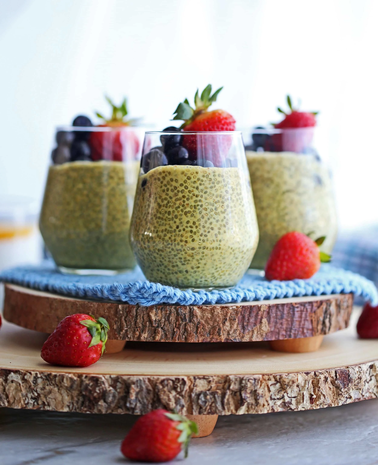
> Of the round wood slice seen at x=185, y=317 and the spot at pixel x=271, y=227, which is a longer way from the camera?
The spot at pixel x=271, y=227 is deeper.
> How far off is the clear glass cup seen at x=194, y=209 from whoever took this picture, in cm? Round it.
Roughly 56 cm.
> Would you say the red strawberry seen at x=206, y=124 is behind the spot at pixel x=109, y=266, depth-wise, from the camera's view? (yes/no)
No
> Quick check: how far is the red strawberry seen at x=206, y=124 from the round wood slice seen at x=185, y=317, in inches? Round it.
Best guess: 5 in.
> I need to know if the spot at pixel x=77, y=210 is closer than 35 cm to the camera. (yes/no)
No
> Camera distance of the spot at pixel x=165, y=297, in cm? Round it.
It's about 56 cm away.
